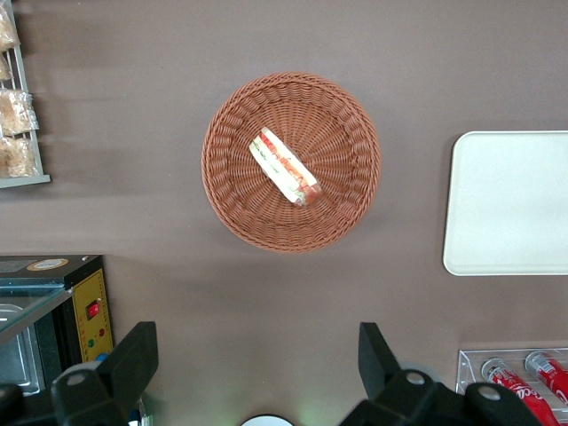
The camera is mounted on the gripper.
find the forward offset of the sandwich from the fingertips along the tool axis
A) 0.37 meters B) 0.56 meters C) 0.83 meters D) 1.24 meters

A)

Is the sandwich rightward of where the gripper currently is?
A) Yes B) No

A)

